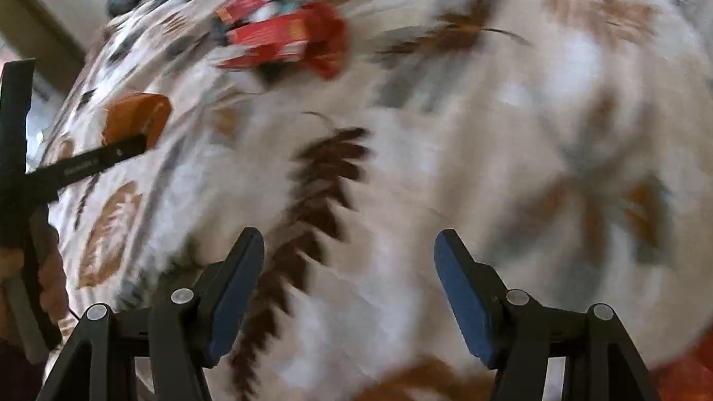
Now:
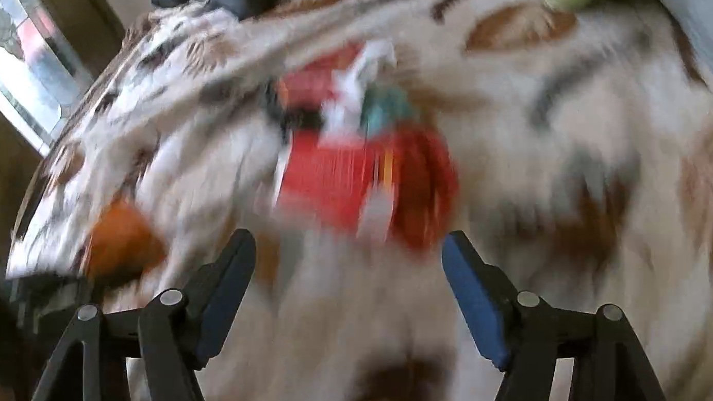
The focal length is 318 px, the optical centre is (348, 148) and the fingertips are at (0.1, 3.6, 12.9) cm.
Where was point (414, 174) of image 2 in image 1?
[317, 30]
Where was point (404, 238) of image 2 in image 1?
[318, 70]
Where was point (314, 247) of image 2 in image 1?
[260, 104]
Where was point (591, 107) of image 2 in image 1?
out of view
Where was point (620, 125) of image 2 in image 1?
out of view
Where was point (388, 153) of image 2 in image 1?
[297, 19]
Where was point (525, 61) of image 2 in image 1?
out of view
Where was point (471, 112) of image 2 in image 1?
out of view
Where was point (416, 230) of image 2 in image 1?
[324, 63]
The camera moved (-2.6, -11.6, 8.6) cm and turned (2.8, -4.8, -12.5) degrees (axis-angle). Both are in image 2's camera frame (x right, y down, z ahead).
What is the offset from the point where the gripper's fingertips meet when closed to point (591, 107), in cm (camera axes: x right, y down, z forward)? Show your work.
In image 1: out of view, so can't triangulate
Depth by eye ≈ 20.9 cm
Right of the camera ≈ 20.6 cm
Down from the camera ≈ -3.4 cm
Offset = (right, down, depth) − fingertips = (20.6, -3.4, 20.9) − (0.1, 3.6, 12.9) = (20.5, -7.0, 8.0) cm
Would closing now pinch that exact spot? no
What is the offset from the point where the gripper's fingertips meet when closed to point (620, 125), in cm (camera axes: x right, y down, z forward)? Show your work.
In image 1: out of view, so can't triangulate
Depth by eye ≈ 18.4 cm
Right of the camera ≈ 21.9 cm
Down from the camera ≈ -1.8 cm
Offset = (right, down, depth) − fingertips = (21.9, -1.8, 18.4) − (0.1, 3.6, 12.9) = (21.8, -5.4, 5.5) cm
Would closing now pinch that exact spot? no
